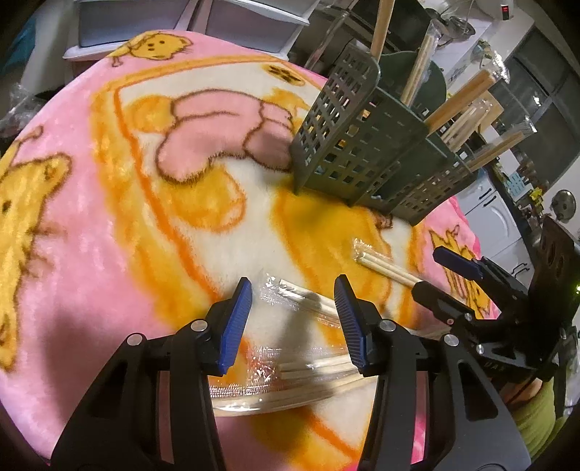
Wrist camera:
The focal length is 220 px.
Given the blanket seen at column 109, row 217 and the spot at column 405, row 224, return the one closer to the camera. Going with the blanket seen at column 109, row 217.
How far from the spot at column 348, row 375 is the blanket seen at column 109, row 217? About 17.7 cm apart.
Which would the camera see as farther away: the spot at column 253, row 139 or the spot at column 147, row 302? The spot at column 253, row 139 is the farther one.
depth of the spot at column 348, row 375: Estimated at 11.7 cm.
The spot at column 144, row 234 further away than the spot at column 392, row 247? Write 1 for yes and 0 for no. 0
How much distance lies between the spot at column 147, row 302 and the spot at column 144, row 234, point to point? They're about 4.0 cm apart.
